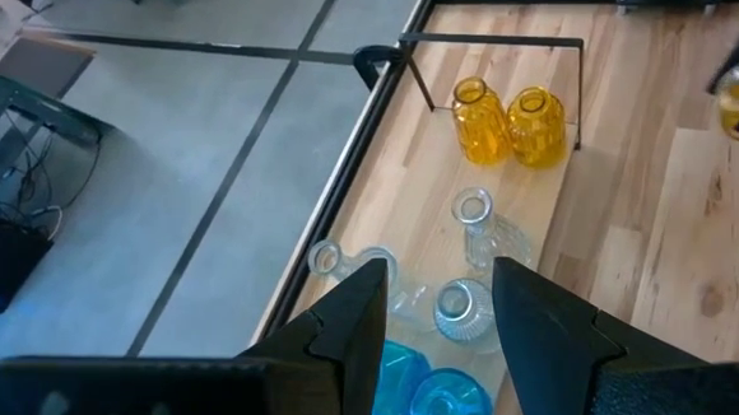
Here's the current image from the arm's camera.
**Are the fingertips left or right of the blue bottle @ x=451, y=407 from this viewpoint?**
Left

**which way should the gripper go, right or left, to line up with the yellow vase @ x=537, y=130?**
Right

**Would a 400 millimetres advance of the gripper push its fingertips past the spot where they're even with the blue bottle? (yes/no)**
Yes

